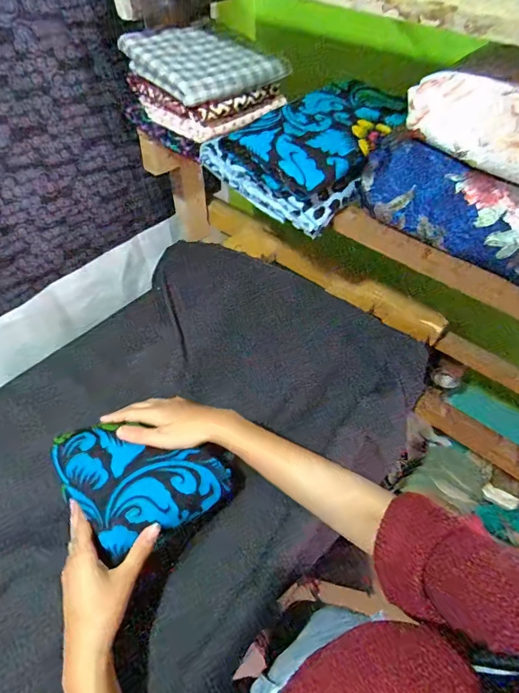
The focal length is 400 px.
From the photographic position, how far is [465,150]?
40.4 centimetres

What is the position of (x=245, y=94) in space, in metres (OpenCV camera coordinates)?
(-0.019, -0.363, 0.571)

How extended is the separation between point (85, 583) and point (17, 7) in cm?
69.6

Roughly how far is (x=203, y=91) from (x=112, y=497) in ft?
1.675

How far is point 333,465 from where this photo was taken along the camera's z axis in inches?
16.78

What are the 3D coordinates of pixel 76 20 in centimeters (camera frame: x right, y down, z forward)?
(-26.4, -47.0, 57.4)

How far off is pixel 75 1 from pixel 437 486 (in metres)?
0.946

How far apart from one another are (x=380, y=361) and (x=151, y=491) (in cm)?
36.2

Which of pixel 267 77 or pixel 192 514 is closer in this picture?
pixel 192 514

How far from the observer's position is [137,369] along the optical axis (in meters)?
0.626

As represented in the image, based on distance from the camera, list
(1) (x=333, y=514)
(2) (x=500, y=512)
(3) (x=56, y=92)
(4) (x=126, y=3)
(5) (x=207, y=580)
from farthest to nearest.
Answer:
1. (2) (x=500, y=512)
2. (3) (x=56, y=92)
3. (4) (x=126, y=3)
4. (5) (x=207, y=580)
5. (1) (x=333, y=514)

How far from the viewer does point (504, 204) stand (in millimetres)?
408

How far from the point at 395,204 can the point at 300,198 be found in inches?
4.36

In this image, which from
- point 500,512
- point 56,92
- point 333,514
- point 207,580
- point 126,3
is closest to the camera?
point 333,514

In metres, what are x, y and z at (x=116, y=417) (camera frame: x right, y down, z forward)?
(-0.177, 0.088, 0.491)

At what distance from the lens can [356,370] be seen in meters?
0.575

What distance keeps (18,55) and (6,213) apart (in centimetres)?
22.1

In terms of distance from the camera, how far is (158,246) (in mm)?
919

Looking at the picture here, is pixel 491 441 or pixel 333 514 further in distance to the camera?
pixel 491 441

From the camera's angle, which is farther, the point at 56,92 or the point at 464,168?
the point at 56,92

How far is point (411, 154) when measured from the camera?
43.8cm

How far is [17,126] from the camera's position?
23.12 inches

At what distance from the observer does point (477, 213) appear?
1.376ft
